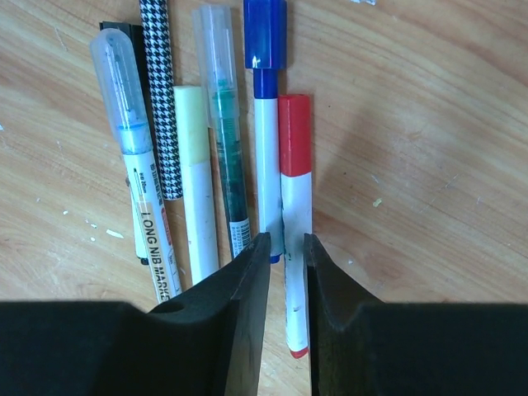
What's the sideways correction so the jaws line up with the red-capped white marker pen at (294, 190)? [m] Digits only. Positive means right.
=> 0.003
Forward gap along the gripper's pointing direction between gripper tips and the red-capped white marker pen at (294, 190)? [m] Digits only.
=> 0.010
